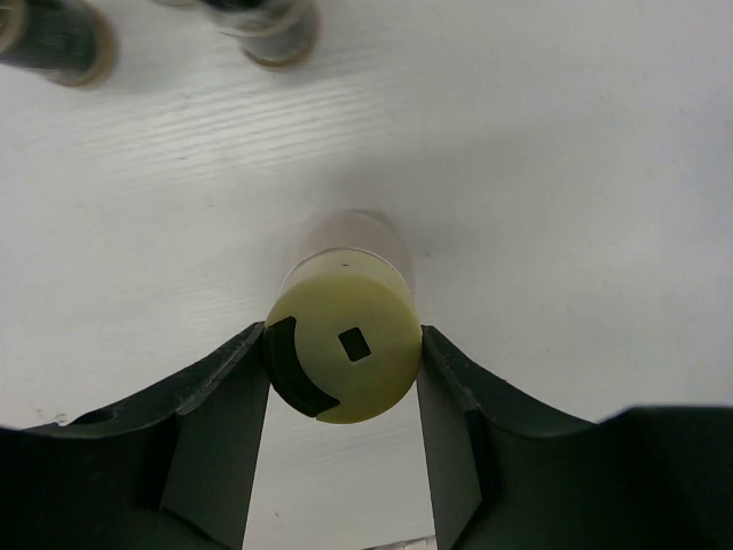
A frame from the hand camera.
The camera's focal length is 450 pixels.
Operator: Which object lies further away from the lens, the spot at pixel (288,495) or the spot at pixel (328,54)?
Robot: the spot at pixel (288,495)
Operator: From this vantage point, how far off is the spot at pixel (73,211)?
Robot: 227 mm
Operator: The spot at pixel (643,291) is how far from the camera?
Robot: 263 mm
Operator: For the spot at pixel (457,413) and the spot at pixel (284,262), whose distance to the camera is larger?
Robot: the spot at pixel (284,262)
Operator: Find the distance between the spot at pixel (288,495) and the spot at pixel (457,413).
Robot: 231 mm
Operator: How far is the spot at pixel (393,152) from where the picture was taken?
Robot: 231 mm
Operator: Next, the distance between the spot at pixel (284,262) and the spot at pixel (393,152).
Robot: 82 mm
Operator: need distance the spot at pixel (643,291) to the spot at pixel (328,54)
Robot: 222 mm
